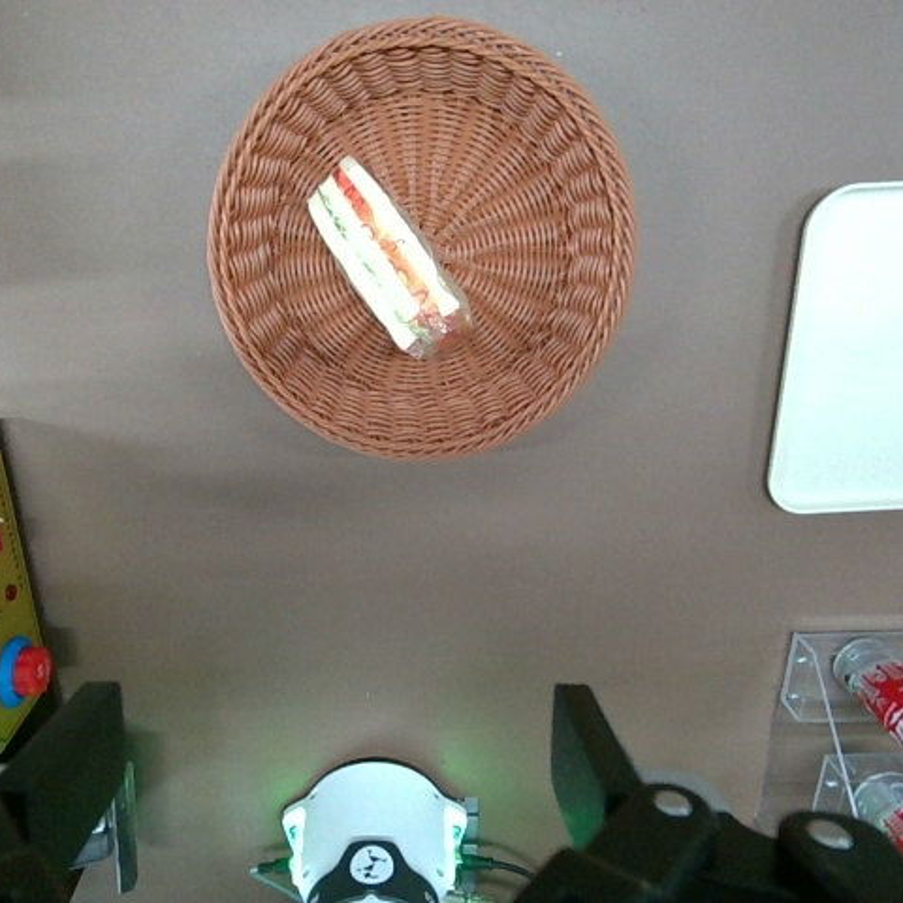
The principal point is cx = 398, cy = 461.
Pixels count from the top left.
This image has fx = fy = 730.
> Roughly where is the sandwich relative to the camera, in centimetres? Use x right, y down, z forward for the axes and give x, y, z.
(-0.6, -13.1, 47.3)
